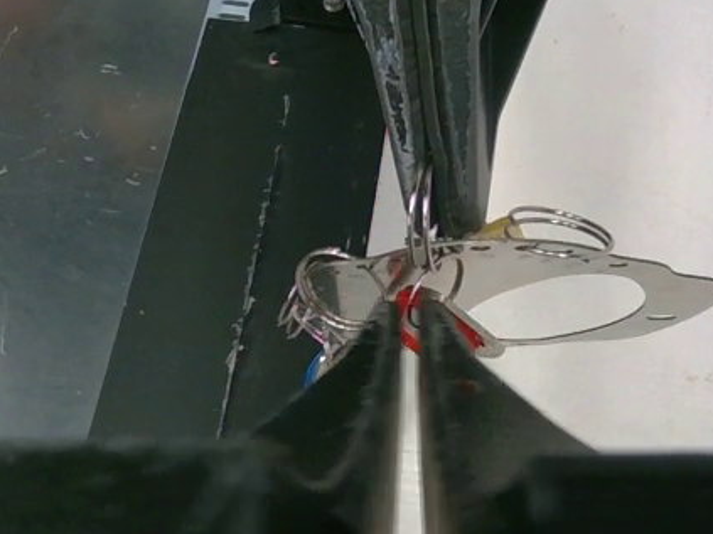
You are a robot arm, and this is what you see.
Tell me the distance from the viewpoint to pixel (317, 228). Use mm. Around 430 millimetres.
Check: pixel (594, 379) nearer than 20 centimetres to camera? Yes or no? No.
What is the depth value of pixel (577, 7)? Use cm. Around 47.8 centimetres.
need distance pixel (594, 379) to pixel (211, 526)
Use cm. Around 39.4 centimetres.
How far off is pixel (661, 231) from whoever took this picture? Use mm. Around 425 millimetres.
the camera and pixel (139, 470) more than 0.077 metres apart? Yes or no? No.
